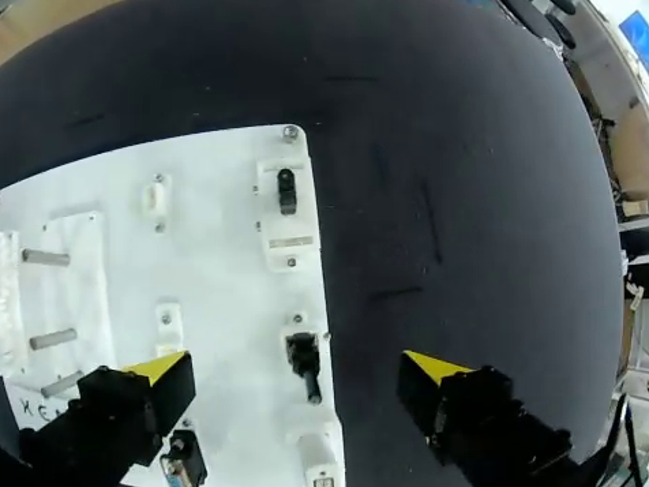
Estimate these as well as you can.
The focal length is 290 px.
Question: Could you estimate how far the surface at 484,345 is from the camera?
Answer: Approx. 190mm

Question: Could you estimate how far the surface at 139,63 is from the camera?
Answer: Approx. 170mm

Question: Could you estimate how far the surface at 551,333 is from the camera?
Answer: Approx. 206mm

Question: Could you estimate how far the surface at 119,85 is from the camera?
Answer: Approx. 165mm

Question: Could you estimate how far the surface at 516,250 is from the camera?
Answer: Approx. 205mm

